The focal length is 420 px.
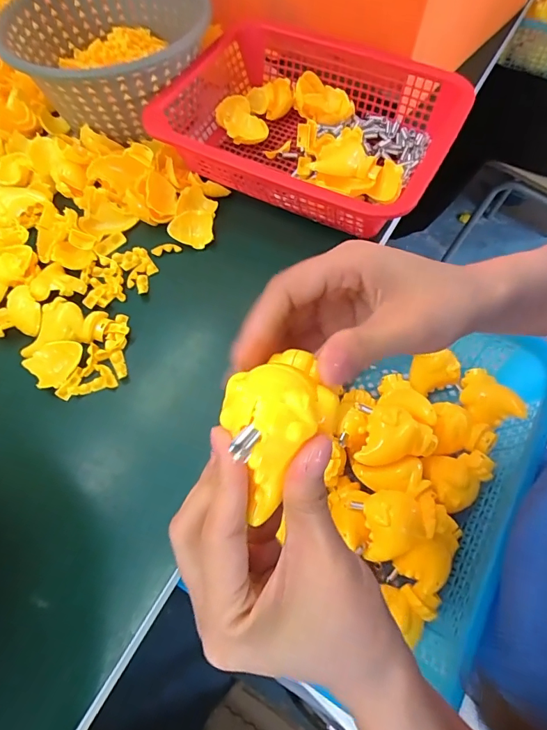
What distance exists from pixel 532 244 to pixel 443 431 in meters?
1.357

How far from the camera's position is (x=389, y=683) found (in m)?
0.180

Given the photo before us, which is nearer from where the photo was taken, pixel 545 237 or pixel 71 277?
pixel 71 277

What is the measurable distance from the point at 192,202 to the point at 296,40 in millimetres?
226

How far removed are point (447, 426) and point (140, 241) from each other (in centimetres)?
36.4

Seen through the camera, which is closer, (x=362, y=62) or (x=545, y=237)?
(x=362, y=62)

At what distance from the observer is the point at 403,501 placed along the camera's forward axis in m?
0.370

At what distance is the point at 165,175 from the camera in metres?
0.444

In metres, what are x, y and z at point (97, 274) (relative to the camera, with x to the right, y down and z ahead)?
(-0.175, -0.090, 0.419)

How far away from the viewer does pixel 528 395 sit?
16.46 inches

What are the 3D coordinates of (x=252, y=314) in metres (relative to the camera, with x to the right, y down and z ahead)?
(-0.010, -0.024, 0.199)

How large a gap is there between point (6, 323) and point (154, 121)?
0.238 metres

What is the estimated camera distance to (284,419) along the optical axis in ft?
0.530

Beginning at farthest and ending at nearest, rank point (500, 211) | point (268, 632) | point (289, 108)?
1. point (500, 211)
2. point (289, 108)
3. point (268, 632)

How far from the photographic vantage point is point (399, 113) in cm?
47.4

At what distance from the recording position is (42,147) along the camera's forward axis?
467 mm

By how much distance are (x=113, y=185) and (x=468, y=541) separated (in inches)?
19.70

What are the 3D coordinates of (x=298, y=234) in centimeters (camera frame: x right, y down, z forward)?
(2.6, -13.9, 44.4)

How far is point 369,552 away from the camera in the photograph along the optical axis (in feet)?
1.243

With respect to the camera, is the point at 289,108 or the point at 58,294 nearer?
the point at 58,294

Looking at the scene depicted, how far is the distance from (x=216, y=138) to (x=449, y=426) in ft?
1.364

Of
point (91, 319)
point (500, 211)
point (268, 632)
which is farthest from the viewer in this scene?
point (500, 211)

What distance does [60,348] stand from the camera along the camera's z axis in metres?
0.366
